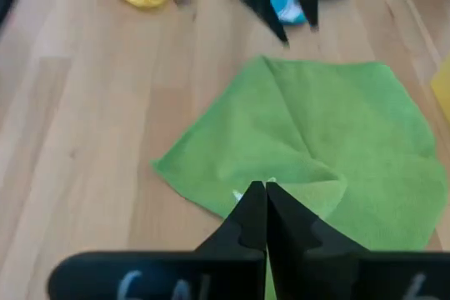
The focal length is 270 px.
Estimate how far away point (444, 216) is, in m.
0.260
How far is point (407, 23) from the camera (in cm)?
38.1
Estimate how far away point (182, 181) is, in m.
0.259
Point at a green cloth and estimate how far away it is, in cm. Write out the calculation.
Position in the image: (314, 125)
Edges: (200, 118), (443, 171)
Span in pixels = √((443 - 200)² + (171 - 118)²) = 249 px
Real span ≈ 26.1 cm
Depth = focal length · real span / span in pixels = 270 · 26.1 / 249 = 28.3 cm
